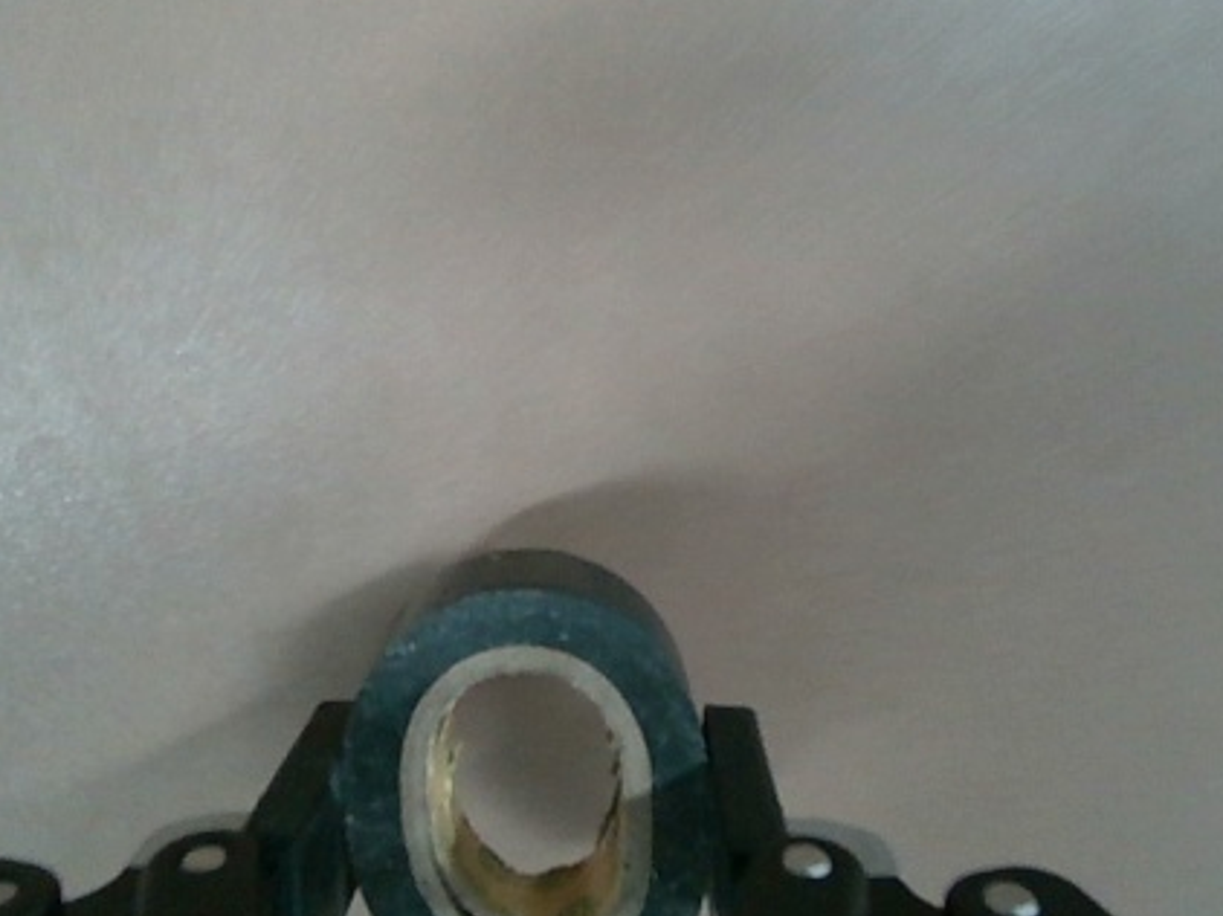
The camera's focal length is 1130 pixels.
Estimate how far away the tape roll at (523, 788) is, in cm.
13.8
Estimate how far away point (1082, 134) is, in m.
0.172
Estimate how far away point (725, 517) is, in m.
0.177
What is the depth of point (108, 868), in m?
0.178
